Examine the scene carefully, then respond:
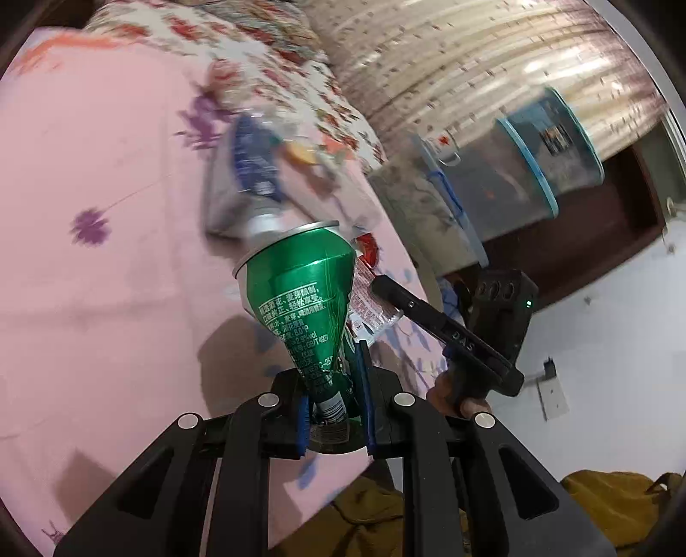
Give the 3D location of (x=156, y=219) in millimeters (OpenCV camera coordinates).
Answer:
(-123, -47, 145)

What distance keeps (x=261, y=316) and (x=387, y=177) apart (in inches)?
31.29

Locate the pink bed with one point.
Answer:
(106, 214)

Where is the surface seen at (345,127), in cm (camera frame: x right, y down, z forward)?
(4.4, -74.1, 104.8)

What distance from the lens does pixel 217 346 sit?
0.496 feet

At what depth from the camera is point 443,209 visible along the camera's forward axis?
706mm

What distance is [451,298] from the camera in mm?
1018

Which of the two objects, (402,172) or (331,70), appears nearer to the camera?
(402,172)

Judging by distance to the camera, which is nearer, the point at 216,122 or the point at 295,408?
the point at 295,408

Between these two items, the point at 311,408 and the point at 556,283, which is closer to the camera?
the point at 311,408

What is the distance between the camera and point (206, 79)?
269 millimetres

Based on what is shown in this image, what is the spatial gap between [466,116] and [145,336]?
5.127 ft

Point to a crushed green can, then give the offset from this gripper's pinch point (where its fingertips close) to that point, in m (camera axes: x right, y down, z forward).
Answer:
(299, 300), offset (-0.012, -0.030, -0.042)

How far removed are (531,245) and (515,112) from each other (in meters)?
0.990

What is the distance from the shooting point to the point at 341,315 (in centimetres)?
9.7

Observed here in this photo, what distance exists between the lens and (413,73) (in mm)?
1108

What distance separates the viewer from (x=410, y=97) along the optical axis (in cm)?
117.5

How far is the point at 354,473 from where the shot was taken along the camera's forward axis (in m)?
0.191

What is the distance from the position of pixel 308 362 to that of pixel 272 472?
0.112 metres
